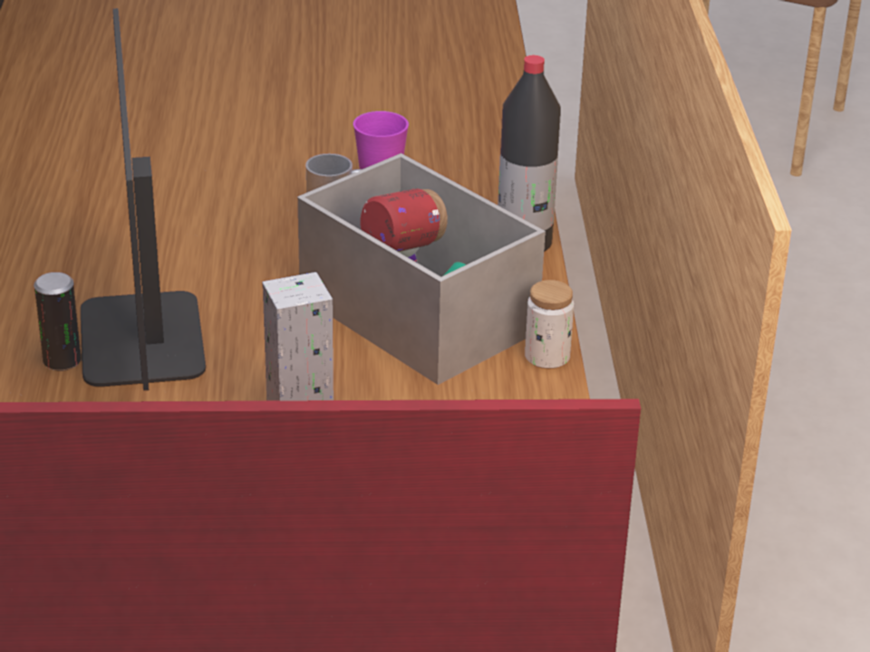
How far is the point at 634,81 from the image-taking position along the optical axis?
11.278ft

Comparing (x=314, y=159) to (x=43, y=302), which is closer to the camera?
(x=43, y=302)

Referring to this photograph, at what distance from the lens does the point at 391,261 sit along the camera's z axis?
8.344 ft

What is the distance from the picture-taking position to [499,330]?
261.9cm

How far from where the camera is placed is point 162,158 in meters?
3.10

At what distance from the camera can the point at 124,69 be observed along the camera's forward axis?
3.37m

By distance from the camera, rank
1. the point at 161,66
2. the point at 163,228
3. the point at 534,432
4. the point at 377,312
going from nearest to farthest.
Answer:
the point at 534,432 → the point at 377,312 → the point at 163,228 → the point at 161,66

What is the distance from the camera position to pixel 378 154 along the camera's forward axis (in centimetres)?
295.9

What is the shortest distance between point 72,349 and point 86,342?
59mm

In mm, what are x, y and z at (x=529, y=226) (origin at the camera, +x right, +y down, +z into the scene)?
(133, -139, 2603)

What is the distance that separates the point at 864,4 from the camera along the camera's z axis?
525.5 centimetres

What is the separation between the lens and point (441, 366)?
2.56 meters

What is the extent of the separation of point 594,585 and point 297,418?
44.9cm

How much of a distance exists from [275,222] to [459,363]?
49.8 cm

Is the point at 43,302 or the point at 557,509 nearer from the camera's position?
the point at 557,509

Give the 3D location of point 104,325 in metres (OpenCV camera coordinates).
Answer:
(-0.473, -0.001, 2.659)

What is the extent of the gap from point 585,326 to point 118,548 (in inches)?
69.33

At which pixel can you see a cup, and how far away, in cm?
(379, 137), 293.7 cm

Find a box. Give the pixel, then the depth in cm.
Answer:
[298,339], 240.7 cm
